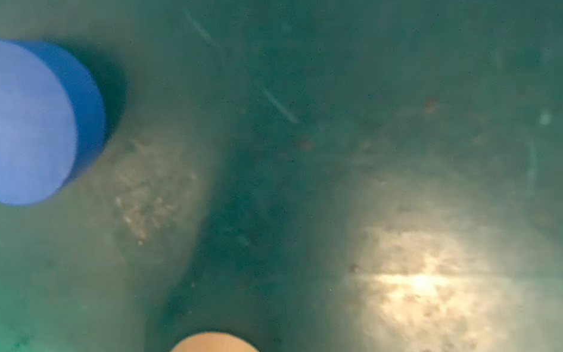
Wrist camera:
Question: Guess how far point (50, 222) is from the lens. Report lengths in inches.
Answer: 3.4in

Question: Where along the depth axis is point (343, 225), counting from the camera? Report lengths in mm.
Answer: 90mm

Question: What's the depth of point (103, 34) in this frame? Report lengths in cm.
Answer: 7.6cm

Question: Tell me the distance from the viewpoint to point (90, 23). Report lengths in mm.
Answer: 76mm

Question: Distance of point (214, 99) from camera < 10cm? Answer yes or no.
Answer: Yes

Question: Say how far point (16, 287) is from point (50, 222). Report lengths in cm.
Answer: 2.2cm

